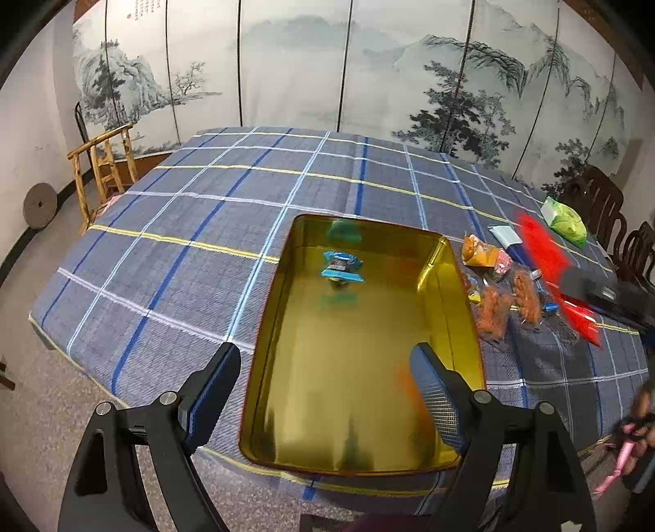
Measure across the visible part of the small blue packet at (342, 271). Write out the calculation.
Physical size ≈ 3.7 cm
Endpoints: (341, 285), (345, 252)
Size in pixels = √((345 - 341)² + (285 - 252)²) = 33 px
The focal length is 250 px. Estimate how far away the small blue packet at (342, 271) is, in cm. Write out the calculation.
Depth = focal length · physical size / size in pixels = 250 · 3.7 / 33 = 28.0 cm
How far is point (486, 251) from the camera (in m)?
0.283
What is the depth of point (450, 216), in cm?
38.3
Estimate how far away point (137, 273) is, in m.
0.258
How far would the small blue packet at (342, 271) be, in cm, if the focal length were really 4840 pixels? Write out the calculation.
Depth = focal length · physical size / size in pixels = 4840 · 3.7 / 33 = 542.7 cm
